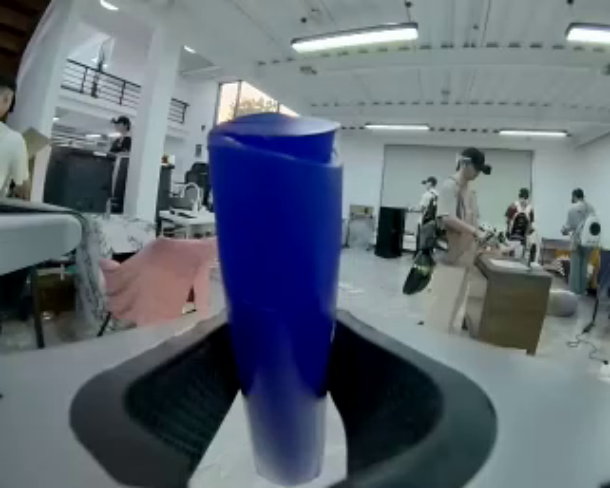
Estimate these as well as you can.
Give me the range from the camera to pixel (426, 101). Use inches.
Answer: ~162.9in
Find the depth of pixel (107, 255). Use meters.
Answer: ~1.749m
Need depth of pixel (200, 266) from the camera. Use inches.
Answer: ~64.4in
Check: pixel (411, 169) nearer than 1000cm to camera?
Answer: yes
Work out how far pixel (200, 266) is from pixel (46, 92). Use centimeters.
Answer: ~185.8cm
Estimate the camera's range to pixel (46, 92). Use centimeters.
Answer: ~151.4cm
